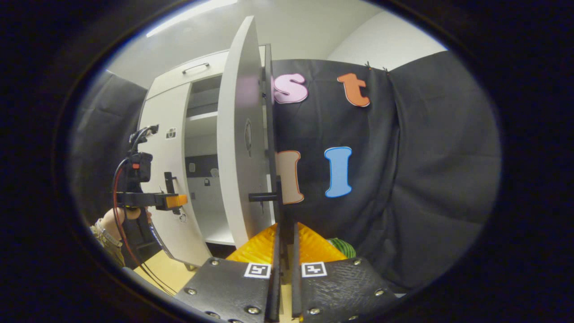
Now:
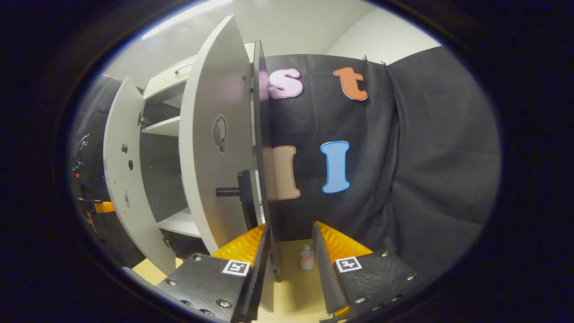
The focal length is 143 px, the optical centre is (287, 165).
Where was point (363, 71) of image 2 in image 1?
[365, 77]
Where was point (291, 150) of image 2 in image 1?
[296, 155]
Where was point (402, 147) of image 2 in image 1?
[402, 152]
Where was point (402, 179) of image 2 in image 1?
[401, 183]
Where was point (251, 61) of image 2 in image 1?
[262, 65]
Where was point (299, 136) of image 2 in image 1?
[304, 141]
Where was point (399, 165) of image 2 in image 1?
[398, 170]
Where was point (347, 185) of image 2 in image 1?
[349, 189]
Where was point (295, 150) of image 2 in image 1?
[299, 155]
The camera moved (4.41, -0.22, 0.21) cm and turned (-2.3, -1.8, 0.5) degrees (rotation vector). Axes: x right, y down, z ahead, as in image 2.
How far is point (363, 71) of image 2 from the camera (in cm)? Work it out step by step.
In image 1: (365, 77)
Lens distortion: too large to triangulate
Depth by eye ≈ 61.6 cm
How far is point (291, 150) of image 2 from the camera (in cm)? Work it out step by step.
In image 1: (296, 155)
Lens distortion: small
With the camera's turn undone = (296, 155) rotated by (2.3, 1.8, -0.5) degrees = (300, 149)
Parallax in x = 300 - 291 = 9 px, too small to triangulate
Depth by eye ≈ 70.7 cm
